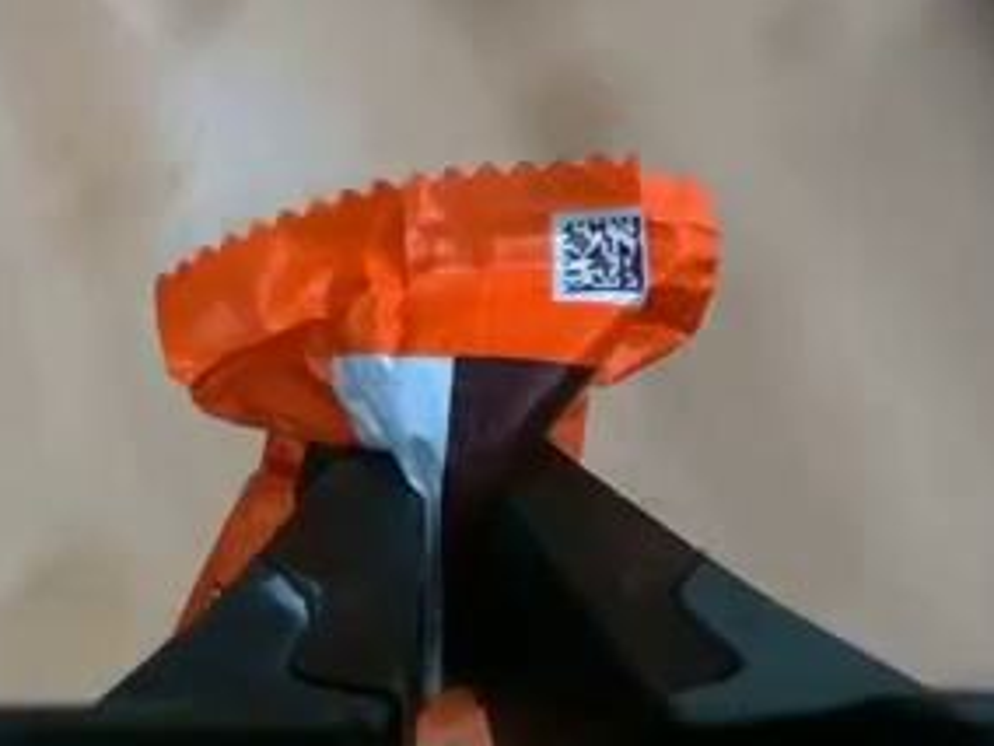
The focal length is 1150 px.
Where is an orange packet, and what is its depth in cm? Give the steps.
Pixel: (404, 323)
Endpoints: (430, 177), (458, 579)
Size in pixels = √((458 − 430)² + (579 − 177)²) = 403 px
Real size ≈ 3.3 cm
Distance = focal length × real size / size in pixels = 1150 × 3.3 / 403 = 9.4 cm
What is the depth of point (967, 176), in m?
0.270
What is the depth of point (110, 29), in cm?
35.9
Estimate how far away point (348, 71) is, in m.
0.329
